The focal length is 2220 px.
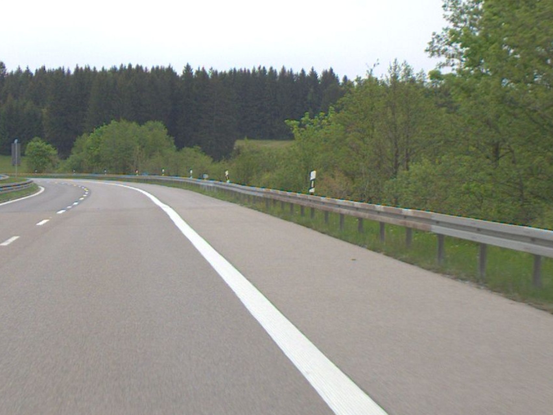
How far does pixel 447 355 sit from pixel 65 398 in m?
4.59

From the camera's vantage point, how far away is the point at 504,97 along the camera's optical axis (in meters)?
58.2

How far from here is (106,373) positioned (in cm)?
1649

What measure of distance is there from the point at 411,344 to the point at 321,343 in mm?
818

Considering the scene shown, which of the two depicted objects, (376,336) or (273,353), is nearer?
(273,353)

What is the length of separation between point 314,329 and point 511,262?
11752mm

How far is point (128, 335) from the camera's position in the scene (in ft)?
65.5

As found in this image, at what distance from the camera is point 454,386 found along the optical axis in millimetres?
15746

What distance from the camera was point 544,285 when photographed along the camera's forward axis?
27225mm

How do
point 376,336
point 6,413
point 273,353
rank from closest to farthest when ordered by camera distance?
point 6,413
point 273,353
point 376,336

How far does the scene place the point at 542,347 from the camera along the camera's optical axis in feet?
63.4

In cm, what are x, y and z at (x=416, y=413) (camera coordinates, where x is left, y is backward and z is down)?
(-87, -1398, 128)

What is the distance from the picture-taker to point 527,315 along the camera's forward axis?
76.3 feet

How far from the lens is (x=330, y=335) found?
20.0m

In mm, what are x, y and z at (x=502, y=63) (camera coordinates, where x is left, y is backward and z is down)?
(-6844, -67653, -4337)

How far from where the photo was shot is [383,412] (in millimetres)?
13969

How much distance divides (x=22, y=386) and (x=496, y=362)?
13.5 ft

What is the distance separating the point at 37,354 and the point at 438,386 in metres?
3.89

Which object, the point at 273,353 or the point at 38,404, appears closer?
the point at 38,404

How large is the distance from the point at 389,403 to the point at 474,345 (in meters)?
4.57

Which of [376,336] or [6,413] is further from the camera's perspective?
[376,336]

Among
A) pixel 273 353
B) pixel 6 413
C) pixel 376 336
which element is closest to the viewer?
pixel 6 413

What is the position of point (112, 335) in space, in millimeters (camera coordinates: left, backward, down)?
(1473, -19943, 1143)
